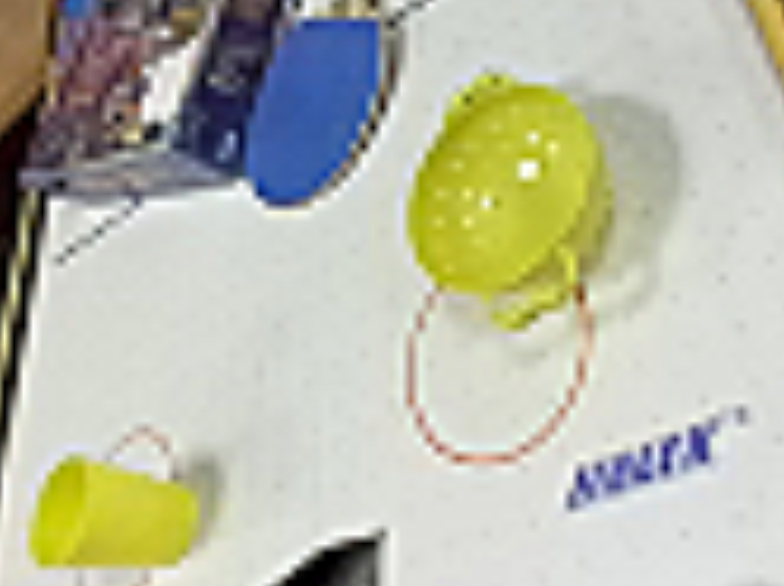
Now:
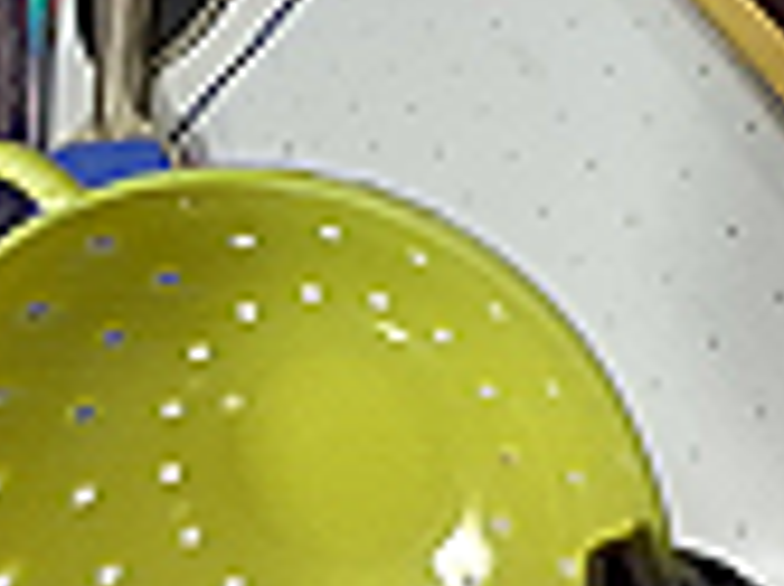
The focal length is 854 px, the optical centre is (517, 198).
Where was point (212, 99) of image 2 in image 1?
[422, 3]
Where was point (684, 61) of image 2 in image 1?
[727, 23]
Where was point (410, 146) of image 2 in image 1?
[543, 52]
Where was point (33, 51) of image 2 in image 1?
out of view
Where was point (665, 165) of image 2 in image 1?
[696, 83]
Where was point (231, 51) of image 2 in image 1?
out of view
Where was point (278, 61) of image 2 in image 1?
out of view
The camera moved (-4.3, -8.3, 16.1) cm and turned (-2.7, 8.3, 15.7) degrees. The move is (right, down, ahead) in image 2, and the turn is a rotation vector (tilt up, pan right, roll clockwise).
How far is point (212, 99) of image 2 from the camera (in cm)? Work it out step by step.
Match in image 1: (422, 3)
Lens distortion: small
With the camera's turn undone = (422, 3) rotated by (2.7, -8.3, -15.7) degrees = (236, 6)
Disparity in y = 6 − 99 = -93 px
Pixels from centre = 6 − 198 = -192 px
Depth = (focal length × move down − pixels from centre × move ahead) / disparity = (854 × (-8.3) − (-192) × 16.1) / (-93) = (-7088.2 − (-3091.2)) / (-93) = -3997 / (-93) = 43.0 cm
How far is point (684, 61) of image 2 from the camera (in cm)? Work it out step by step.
Match in image 1: (727, 23)
Lens distortion: small
With the camera's turn undone = (727, 23) rotated by (2.7, -8.3, -15.7) degrees = (543, -48)
Disparity in x = 543 − 684 = -141 px
Pixels from centre = 543 − 517 = 26 px
Depth = (focal length × move right − pixels from centre × move ahead) / disparity = (854 × (-4.3) − 26 × 16.1) / (-141) = (-3672.2 − 418.6) / (-141) = -4090.8 / (-141) = 29.0 cm
